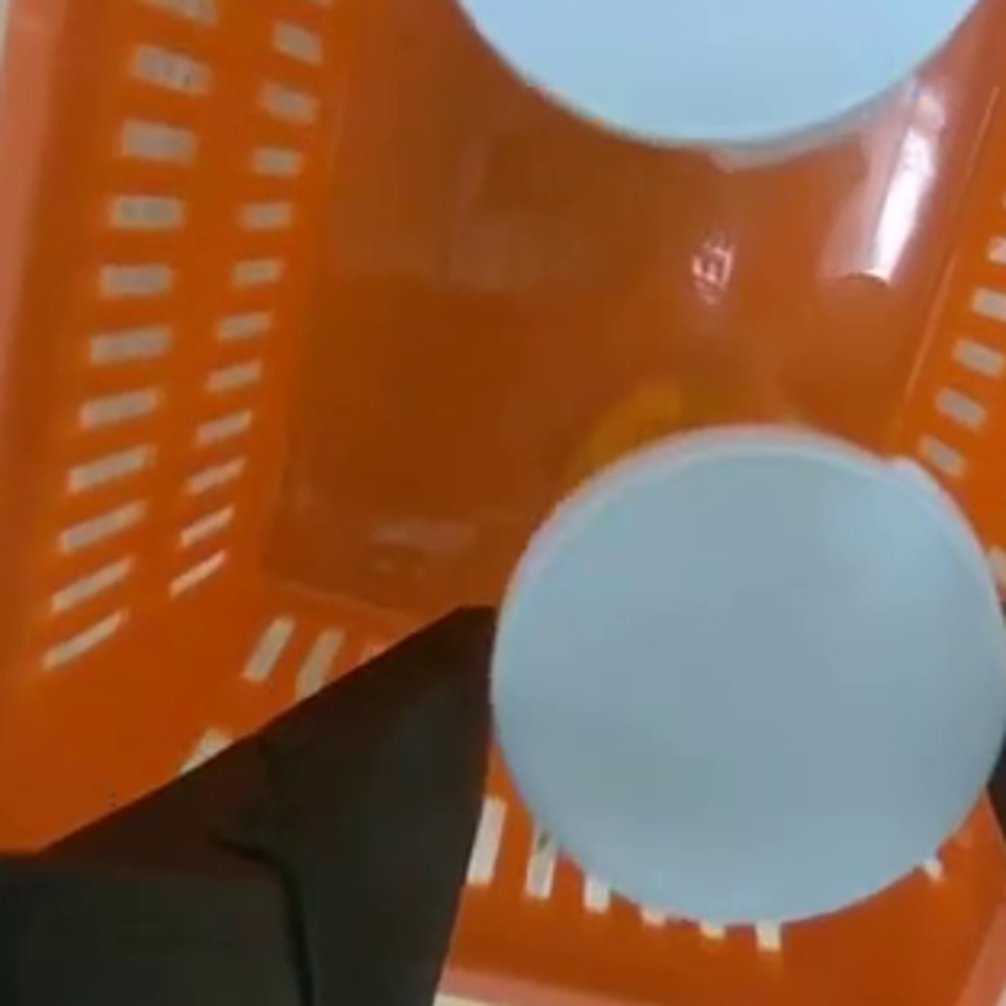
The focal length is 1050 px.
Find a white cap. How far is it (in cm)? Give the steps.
Location: (753, 634)
Opposite edges: (752, 429), (752, 920)
Apparent size = 920 - 429 = 491 px
True size ~ 4.3 cm
Distance from the camera = focal length * true size / apparent size = 1050 * 4.3 / 491 = 9.2 cm
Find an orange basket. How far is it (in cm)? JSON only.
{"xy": [361, 297], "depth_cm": 14.7}
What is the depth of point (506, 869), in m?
0.121
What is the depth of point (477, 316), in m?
0.148
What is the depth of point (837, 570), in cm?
8.5
